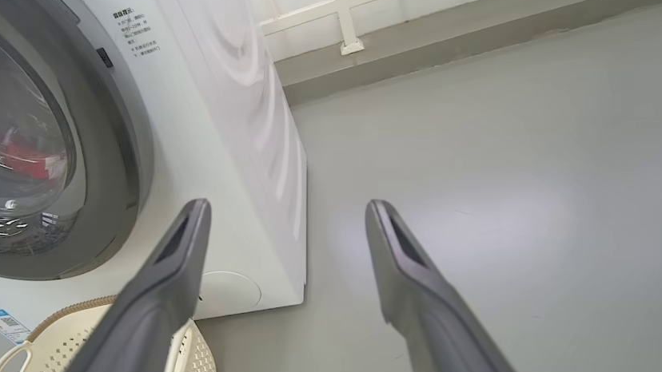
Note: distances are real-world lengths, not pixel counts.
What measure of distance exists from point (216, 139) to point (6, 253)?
0.353 metres

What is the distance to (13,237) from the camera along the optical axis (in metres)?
0.476

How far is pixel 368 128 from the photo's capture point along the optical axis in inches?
41.19

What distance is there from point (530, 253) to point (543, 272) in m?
0.038

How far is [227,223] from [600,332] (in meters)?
0.484

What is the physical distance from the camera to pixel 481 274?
630mm

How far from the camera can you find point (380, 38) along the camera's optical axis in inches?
52.84

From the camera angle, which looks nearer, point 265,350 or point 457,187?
point 265,350

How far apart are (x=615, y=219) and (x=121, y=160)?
0.703m

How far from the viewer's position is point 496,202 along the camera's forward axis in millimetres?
740

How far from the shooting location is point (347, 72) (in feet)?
4.016

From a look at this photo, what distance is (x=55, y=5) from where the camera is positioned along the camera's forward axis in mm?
308

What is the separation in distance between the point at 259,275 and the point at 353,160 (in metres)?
0.450

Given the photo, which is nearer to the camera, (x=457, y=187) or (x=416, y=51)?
(x=457, y=187)

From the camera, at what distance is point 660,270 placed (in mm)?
570

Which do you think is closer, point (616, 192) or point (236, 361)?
point (236, 361)

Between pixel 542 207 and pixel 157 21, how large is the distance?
65.1cm

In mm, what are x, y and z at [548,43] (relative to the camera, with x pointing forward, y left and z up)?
(1142, -585, 389)

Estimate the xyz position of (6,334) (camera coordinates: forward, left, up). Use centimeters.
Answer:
(66.1, 61.2, -28.4)

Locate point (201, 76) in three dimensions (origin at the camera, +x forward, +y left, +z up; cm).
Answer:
(40.4, 14.0, 11.8)

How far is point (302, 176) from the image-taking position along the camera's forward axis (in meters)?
0.871

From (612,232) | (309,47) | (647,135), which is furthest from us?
(309,47)

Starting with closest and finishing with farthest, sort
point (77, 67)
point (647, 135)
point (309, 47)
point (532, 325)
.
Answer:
point (77, 67) < point (532, 325) < point (647, 135) < point (309, 47)
